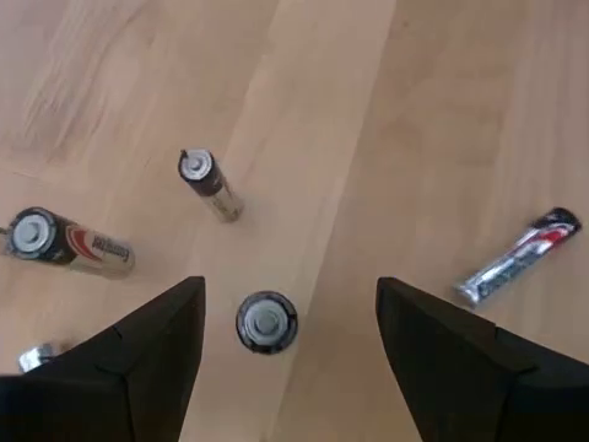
* **the smooth wooden tabletop at (455, 112) distance to camera:** 15.6 centimeters.
* **the spot at (16, 335) distance from lens:** 14.4 centimeters.
* **distance the upright cylindrical battery at (268, 322) to the smooth wooden tabletop at (455, 112):** 11.4 centimeters.
* **the upright cylindrical battery at (268, 322) distance from viewpoint:** 9.0 centimeters.
* **camera depth of the spot at (401, 19):** 16.7 centimeters.
* **d(the spot at (16, 335), the spot at (401, 19)):** 19.9 centimeters.
* **measured depth of the spot at (273, 398):** 13.6 centimeters.
* **the spot at (4, 27) to the spot at (382, 360) straight line:** 22.5 centimeters.
